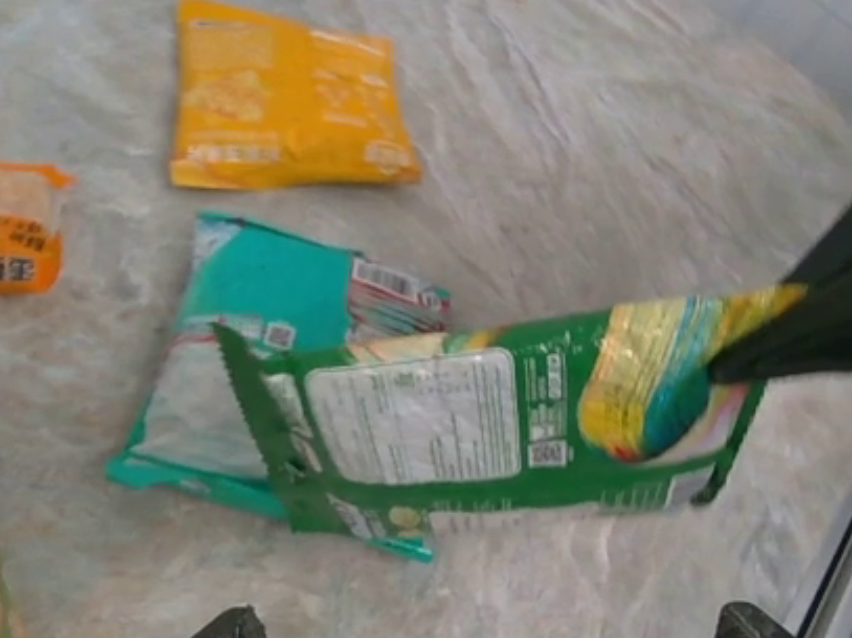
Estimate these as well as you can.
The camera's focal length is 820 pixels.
Zoomed in at the bottom of this image and scrolling up, which of the green packet @ (405,438) or the orange packet @ (287,103) comes into view first?
the green packet
Compared with the green packet @ (405,438), does the orange packet @ (287,103) have more room between it and the photo's top edge?
no
Suppose scene points in front of the lens get negative z values. Which object's z is the minimum of the two, the orange packet @ (287,103) or the green packet @ (405,438)?
the orange packet
